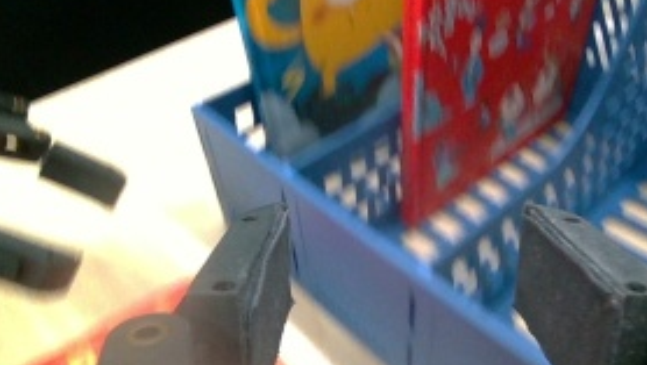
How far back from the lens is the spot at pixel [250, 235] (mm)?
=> 89 mm
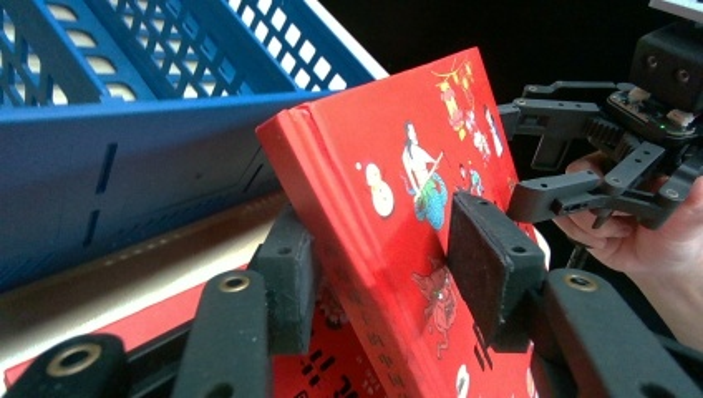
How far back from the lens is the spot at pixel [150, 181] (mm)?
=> 138 mm
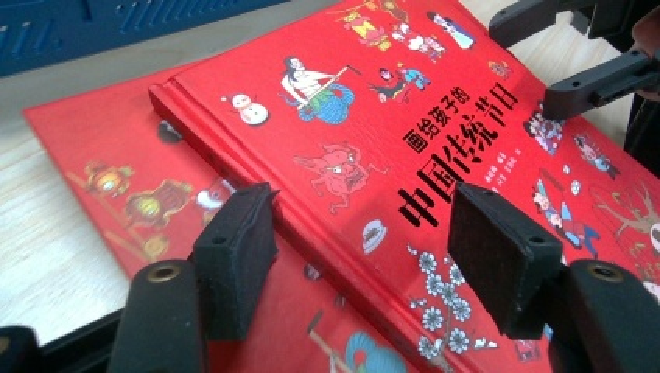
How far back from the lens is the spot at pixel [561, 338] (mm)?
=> 63 mm
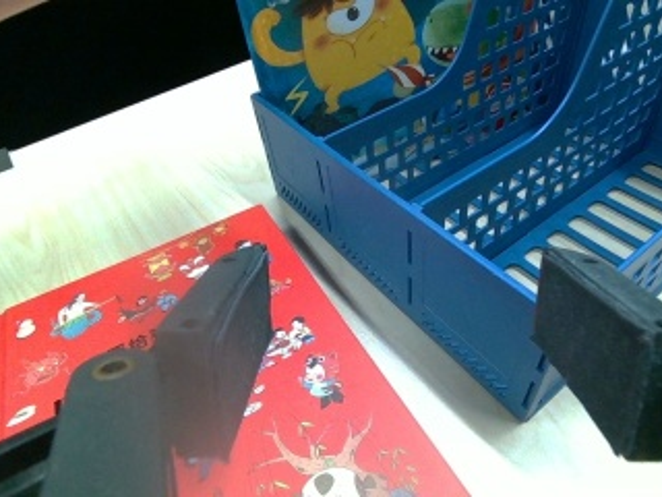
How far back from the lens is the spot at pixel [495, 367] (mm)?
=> 218 mm
